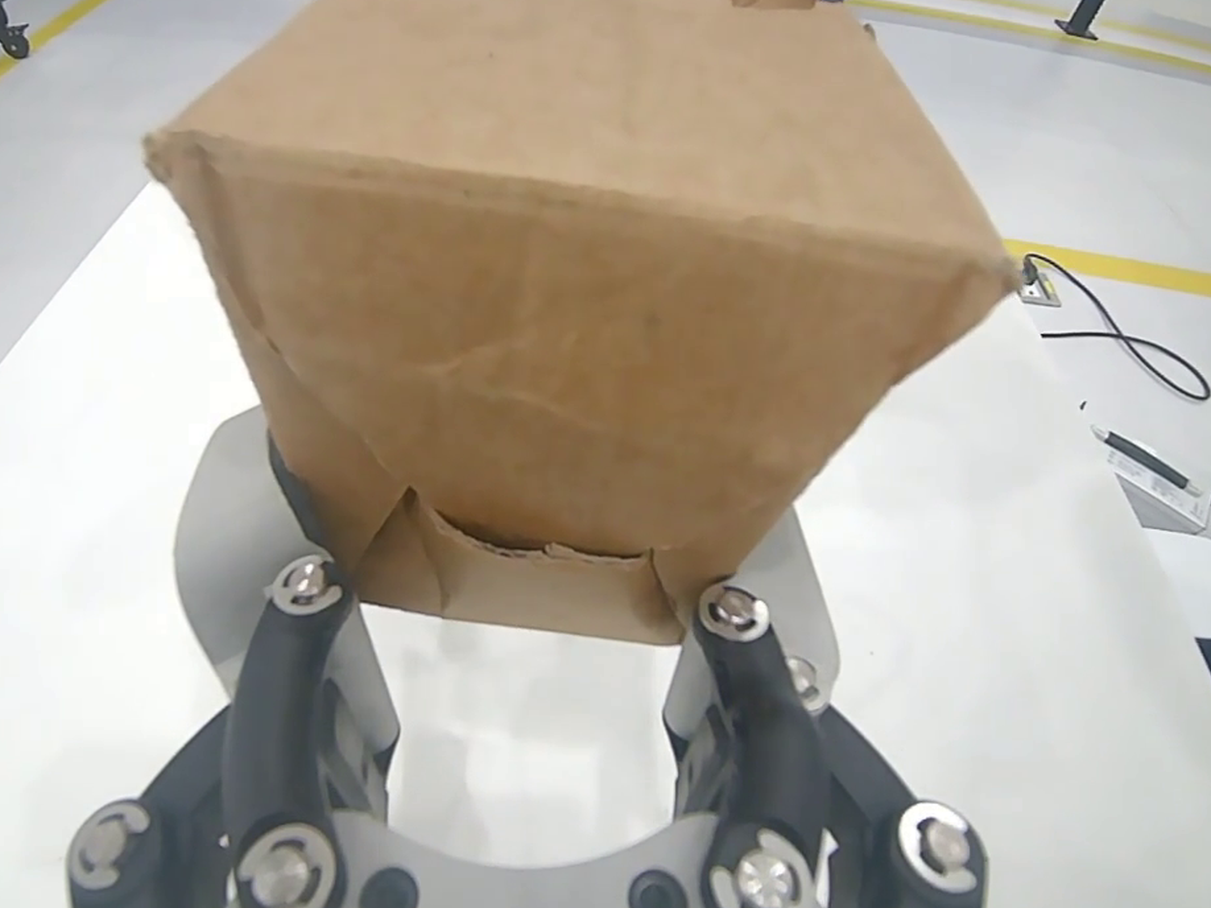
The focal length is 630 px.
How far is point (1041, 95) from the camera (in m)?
1.993
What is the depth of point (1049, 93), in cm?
201.5
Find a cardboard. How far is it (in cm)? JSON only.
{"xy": [571, 263], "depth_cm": 5.8}
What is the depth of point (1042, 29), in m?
2.389
